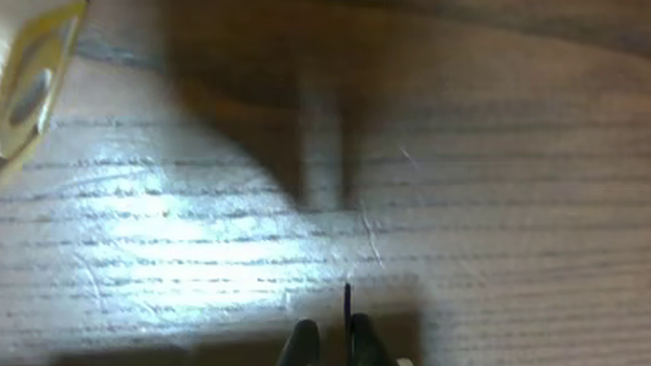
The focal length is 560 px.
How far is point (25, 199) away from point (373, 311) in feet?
0.246

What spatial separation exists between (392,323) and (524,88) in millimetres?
58

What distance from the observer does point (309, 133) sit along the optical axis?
106 millimetres

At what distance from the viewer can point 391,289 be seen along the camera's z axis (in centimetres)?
12.3

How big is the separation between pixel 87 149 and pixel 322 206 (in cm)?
4.6

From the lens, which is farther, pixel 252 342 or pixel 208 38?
pixel 252 342

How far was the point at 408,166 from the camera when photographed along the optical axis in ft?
0.363

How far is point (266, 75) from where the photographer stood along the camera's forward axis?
100mm

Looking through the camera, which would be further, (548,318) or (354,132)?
(548,318)

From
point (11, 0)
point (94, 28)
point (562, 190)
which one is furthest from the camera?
point (562, 190)

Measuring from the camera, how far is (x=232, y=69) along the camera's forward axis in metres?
0.099

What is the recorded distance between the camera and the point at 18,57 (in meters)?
0.070

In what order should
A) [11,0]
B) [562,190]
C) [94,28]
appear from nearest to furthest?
[11,0] → [94,28] → [562,190]

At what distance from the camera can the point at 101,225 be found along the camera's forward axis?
0.110m

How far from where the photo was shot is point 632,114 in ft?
0.362

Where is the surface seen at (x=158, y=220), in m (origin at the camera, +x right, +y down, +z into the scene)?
(-0.033, 0.007, 0.110)

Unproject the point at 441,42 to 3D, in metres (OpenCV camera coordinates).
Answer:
(0.021, -0.025, 0.100)

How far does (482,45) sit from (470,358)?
74 mm

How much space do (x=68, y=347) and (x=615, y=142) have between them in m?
0.122

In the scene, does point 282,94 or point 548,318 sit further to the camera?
point 548,318

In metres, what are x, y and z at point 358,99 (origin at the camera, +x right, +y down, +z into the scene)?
(0.006, -0.016, 0.104)

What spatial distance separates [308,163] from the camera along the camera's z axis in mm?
108
